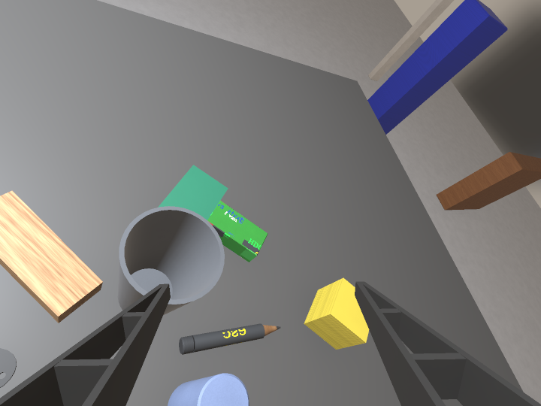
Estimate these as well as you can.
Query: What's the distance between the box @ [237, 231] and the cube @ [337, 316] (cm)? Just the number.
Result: 13.5
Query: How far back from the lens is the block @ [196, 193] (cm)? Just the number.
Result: 29.1
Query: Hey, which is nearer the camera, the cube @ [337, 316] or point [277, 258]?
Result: cube @ [337, 316]
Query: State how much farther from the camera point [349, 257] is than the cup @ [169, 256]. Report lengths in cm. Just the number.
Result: 15.9
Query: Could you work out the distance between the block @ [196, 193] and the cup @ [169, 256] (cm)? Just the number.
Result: 6.2
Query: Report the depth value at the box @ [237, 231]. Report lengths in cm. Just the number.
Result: 33.9
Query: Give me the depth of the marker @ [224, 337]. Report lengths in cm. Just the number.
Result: 28.5
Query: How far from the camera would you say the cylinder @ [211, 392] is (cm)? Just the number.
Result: 19.9
